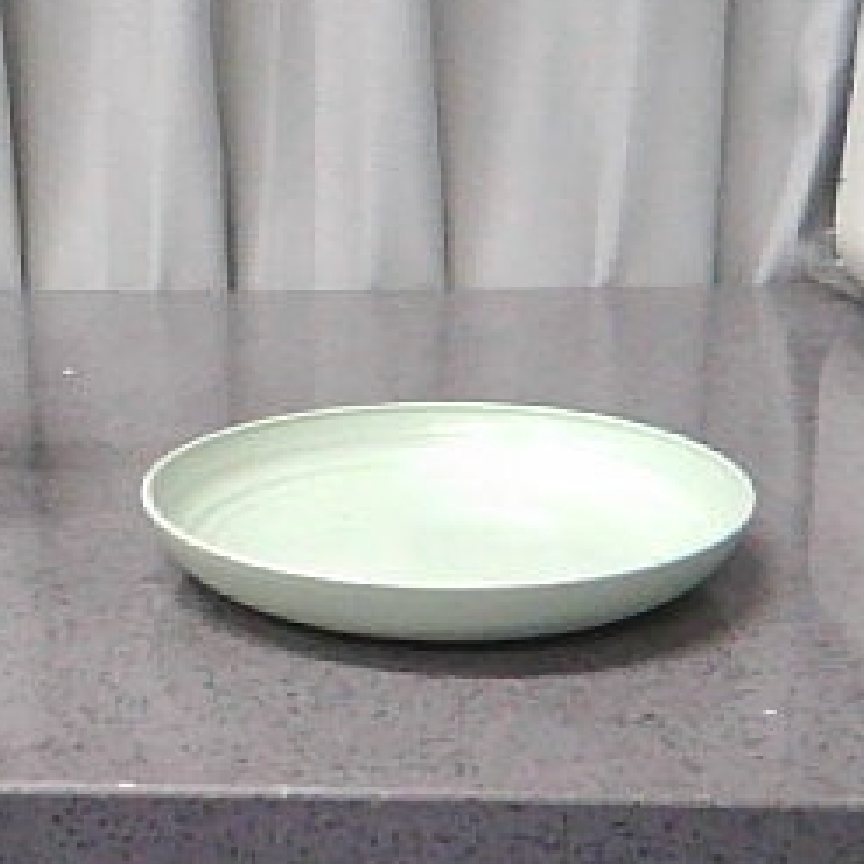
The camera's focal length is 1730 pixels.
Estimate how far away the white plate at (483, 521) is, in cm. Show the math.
True size ≈ 18.6 cm
Edge pixels: (155, 521), (746, 521)
Apparent size = 746 − 155 = 591 px
Distance = focal length × true size / apparent size = 1730 × 18.6 / 591 = 54.4 cm
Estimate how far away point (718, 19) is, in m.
0.96
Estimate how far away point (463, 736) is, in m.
0.46
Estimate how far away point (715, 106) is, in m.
0.97
